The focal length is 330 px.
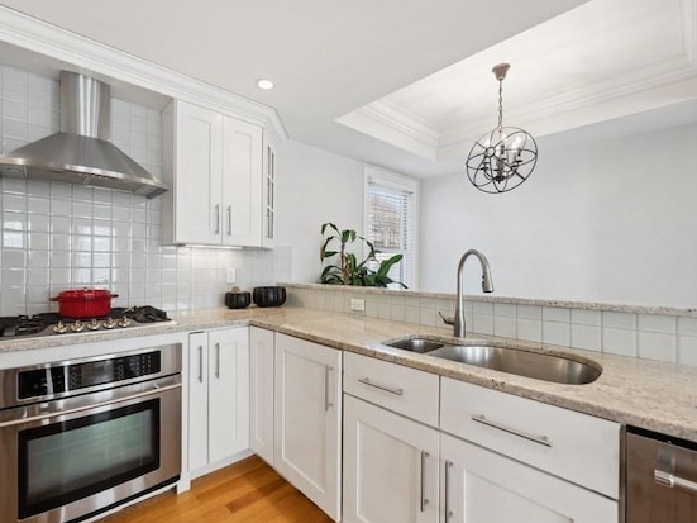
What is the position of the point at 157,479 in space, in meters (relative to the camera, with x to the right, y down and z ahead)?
(-0.97, 1.10, 1.60)

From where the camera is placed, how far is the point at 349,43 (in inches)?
64.5

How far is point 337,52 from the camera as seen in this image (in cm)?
170

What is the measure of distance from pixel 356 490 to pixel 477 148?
322 cm

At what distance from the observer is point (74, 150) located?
1.57 meters

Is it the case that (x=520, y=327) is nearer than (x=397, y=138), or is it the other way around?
(x=520, y=327)

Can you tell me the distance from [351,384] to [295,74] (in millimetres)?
1702

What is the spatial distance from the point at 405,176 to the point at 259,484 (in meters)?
3.67

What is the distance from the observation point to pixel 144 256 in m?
2.08

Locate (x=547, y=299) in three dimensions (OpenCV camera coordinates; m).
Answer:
(0.86, 0.17, 1.51)

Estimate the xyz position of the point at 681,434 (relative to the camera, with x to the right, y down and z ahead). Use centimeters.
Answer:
(70, 36, 75)

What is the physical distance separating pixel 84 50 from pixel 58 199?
0.80 metres

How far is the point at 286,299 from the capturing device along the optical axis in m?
2.73

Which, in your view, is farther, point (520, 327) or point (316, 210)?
point (316, 210)

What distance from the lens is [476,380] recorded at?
1.05 metres

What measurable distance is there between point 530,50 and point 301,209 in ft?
6.69

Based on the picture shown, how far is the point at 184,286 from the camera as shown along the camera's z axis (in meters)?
2.26

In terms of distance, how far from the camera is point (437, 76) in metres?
2.52

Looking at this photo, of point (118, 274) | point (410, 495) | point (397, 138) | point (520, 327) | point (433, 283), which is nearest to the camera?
point (410, 495)

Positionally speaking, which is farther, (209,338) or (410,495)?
(209,338)

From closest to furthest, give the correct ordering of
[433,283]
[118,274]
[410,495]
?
[410,495]
[118,274]
[433,283]

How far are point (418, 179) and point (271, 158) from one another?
2504 mm

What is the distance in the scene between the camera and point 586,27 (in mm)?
2041
